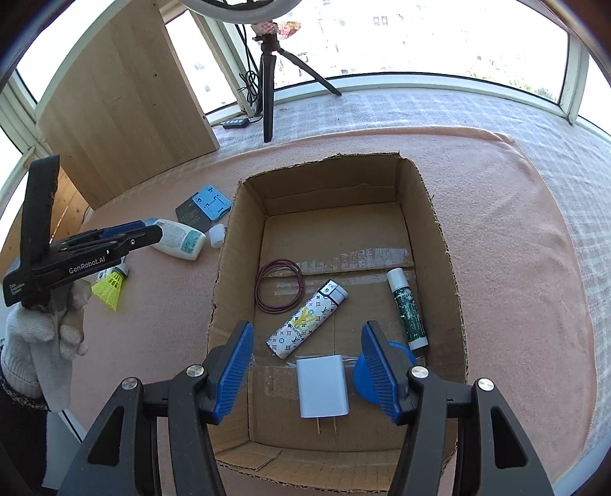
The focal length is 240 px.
The estimated depth of the yellow shuttlecock at (110, 286) from the camera is 28 centimetres.
The estimated depth of the patterned lighter at (306, 318) from the camera is 20 centimetres.
The estimated depth of the white charger at (323, 384) from the camera is 15 centimetres.
The estimated depth of the green-and-white tube at (407, 309) from the camera is 17 centimetres.
The estimated depth of the cardboard box at (446, 267) from the camera is 14 centimetres.
The estimated depth of the spot at pixel (372, 338) from the camera is 10 centimetres.
The range from the camera to the spot at pixel (247, 342) is 11 centimetres.
